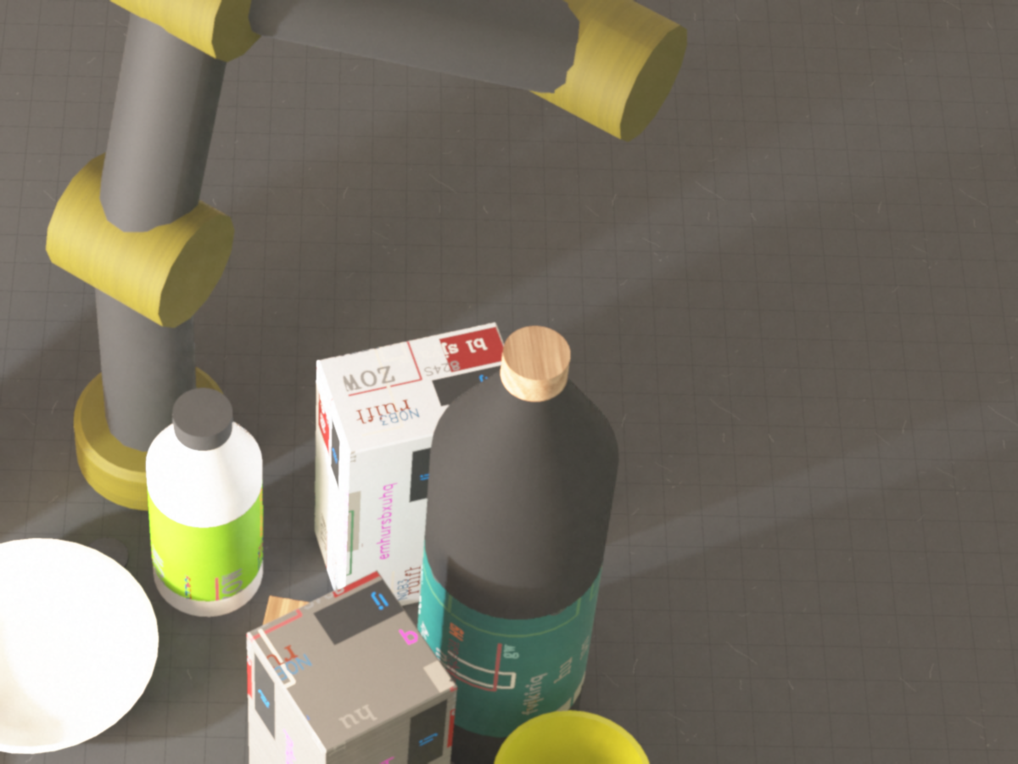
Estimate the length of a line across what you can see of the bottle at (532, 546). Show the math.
True size ≈ 8.5 cm
Opposite edges: (424, 539), (603, 552)
Size in pixels = √((603 - 424)² + (552 - 539)²) = 179 px
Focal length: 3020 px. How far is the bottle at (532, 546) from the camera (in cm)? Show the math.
Distance from the camera = focal length · true size / size in pixels = 3020 · 8.5 / 179 = 143.4 cm
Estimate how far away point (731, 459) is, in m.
1.70
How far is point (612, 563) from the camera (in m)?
1.65
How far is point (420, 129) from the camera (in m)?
1.82
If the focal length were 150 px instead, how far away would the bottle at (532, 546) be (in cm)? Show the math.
Distance from the camera = focal length · true size / size in pixels = 150 · 8.5 / 179 = 7.1 cm
